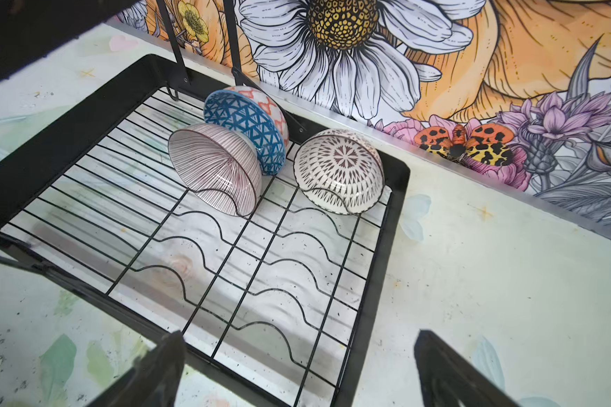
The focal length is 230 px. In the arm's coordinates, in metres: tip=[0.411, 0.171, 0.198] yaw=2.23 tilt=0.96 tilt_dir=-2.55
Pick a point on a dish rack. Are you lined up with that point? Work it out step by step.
Dish rack: pixel (388, 237)
Where the gripper would land if it went straight down: (284, 344)
Error right in the picture ≈ 0.114 m
Error up in the picture ≈ 0.099 m
Picture right, in the arm's axes = (cos(yaw), sin(yaw)) = (cos(2.23), sin(2.23)) = (-0.612, 0.790)
Picture up, in the arm's axes = (-sin(yaw), cos(yaw)) = (-0.790, -0.612)
Move = error right * picture right + error up * picture up = 0.114 * (-0.612, 0.790) + 0.099 * (-0.790, -0.612) = (-0.148, 0.029) m
Target = tip + move = (0.411, 0.171) + (-0.148, 0.029) = (0.263, 0.200) m
Length of the move = sqrt((-0.148)^2 + 0.029^2) = 0.151 m
Lined up (within 0.02 m)? 0.151 >= 0.02, so no
